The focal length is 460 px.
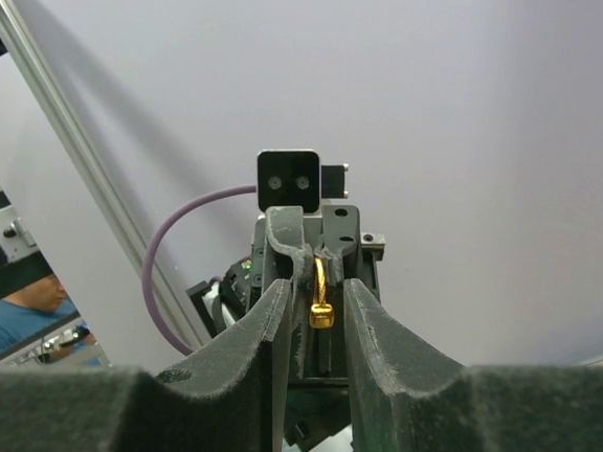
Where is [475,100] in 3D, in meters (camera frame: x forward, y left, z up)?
(0.631, -0.245, 0.175)

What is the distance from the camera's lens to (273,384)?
3.91 inches

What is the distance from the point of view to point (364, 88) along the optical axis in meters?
0.654

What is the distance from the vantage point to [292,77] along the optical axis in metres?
0.668

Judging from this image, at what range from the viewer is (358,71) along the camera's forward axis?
0.651 metres

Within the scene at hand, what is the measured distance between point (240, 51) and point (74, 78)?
0.885ft

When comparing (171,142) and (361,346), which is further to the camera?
(171,142)

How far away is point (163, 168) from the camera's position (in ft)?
2.408

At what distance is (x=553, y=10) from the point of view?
1.941 ft

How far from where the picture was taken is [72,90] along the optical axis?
0.731m

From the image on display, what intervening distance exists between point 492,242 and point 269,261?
0.525 metres

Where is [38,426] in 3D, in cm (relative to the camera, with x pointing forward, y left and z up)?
(3.2, 1.9, -1.4)

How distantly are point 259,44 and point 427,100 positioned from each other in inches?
10.05

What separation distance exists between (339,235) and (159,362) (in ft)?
2.496

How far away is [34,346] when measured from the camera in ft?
3.558

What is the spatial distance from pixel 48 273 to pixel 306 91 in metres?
0.793

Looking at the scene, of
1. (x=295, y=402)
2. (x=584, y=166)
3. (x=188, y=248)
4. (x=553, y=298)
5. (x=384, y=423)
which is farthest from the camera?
(x=188, y=248)

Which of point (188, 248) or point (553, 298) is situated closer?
point (553, 298)

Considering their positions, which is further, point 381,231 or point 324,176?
point 381,231

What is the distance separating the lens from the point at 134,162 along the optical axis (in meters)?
0.740

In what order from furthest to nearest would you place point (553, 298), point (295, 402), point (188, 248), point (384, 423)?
point (188, 248)
point (553, 298)
point (295, 402)
point (384, 423)

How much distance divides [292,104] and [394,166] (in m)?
0.176

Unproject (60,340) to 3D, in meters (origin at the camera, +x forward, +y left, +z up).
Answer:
(1.123, 0.589, -0.281)
